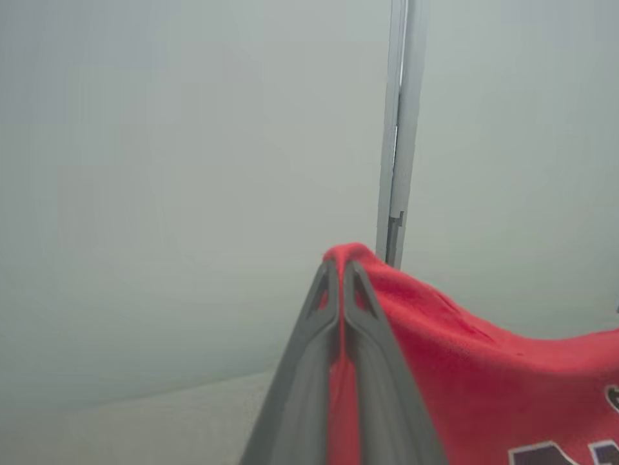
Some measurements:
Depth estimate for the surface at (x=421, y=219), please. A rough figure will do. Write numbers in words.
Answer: twenty-eight inches
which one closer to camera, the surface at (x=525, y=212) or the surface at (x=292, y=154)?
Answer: the surface at (x=292, y=154)
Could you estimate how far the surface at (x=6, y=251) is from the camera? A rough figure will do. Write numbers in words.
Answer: twenty inches
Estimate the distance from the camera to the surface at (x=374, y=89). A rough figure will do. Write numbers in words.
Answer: twenty-four inches
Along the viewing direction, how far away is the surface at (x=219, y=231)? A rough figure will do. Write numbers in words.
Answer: twenty-three inches
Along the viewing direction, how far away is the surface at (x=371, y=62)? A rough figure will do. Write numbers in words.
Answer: twenty-three inches
